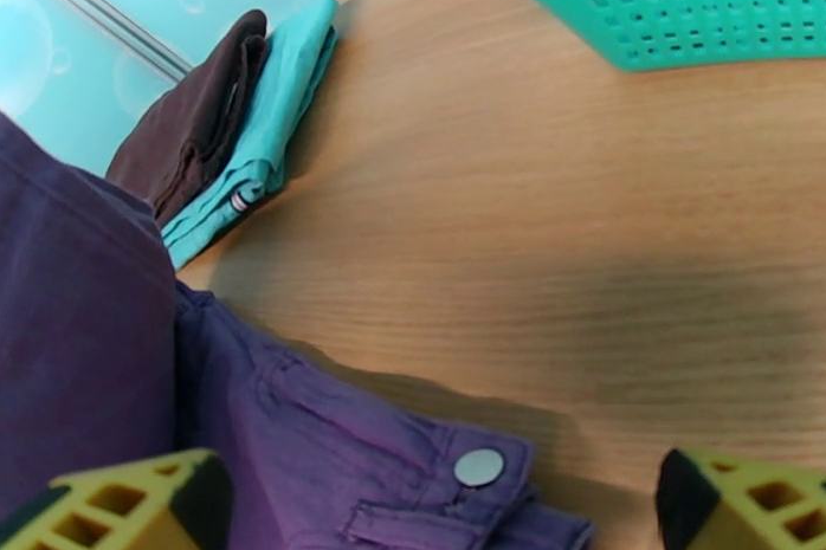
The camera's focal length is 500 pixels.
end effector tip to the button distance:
66 millimetres.
